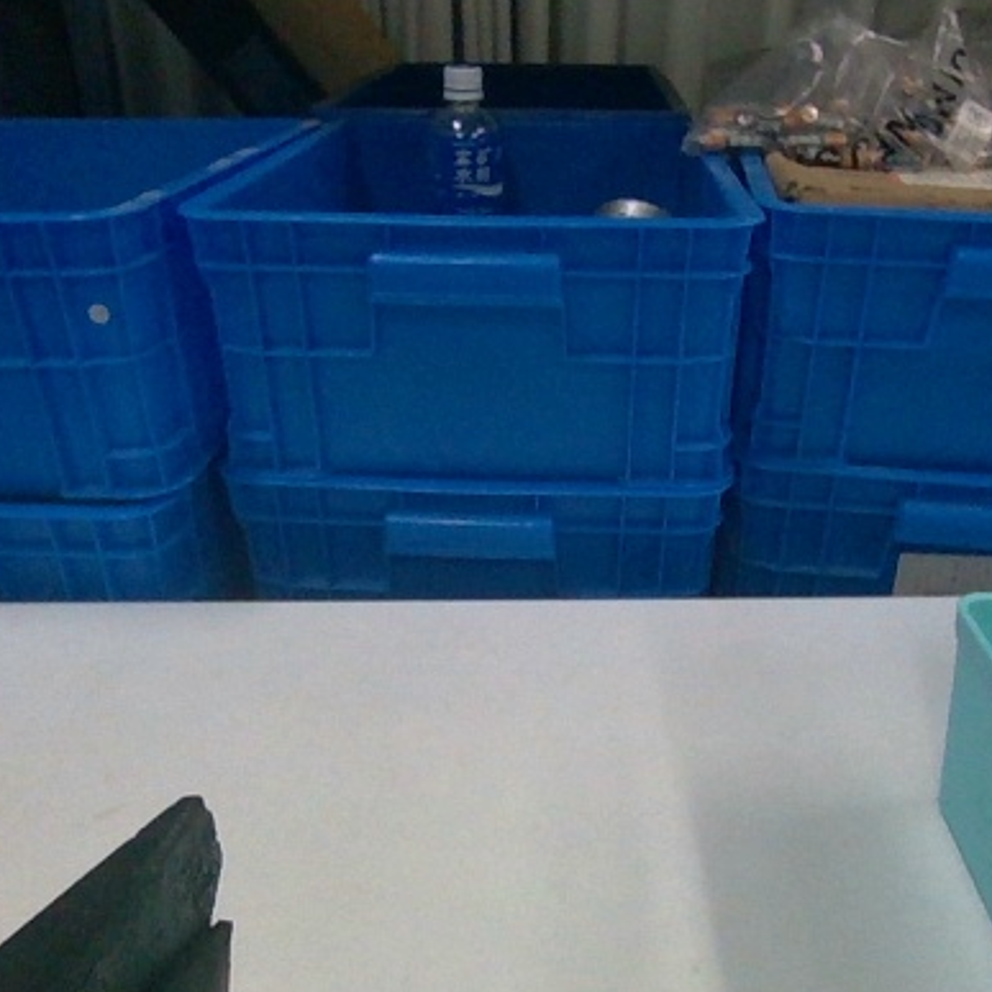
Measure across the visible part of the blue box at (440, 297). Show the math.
Real size ~ 29.1 cm
Edges: (213, 296), (736, 300)
Size in pixels = sqrt((736 - 213)**2 + (300 - 296)**2) = 523 px
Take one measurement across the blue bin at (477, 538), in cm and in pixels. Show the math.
Real size ~ 29.3 cm
Edges: (246, 535), (710, 543)
Size in pixels = sqrt((710 - 246)**2 + (543 - 535)**2) = 464 px
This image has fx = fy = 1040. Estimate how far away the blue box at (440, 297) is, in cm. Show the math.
Depth = focal length * real size / size in pixels = 1040 * 29.1 / 523 = 57.9 cm
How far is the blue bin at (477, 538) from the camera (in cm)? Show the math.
Depth = focal length * real size / size in pixels = 1040 * 29.3 / 464 = 65.7 cm
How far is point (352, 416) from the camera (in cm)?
61.2
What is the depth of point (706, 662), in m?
0.555
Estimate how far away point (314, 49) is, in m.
1.341
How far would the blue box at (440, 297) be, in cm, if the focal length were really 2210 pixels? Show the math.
Depth = focal length * real size / size in pixels = 2210 * 29.1 / 523 = 123.0 cm
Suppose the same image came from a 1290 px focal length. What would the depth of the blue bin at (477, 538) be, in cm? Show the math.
Depth = focal length * real size / size in pixels = 1290 * 29.3 / 464 = 81.5 cm
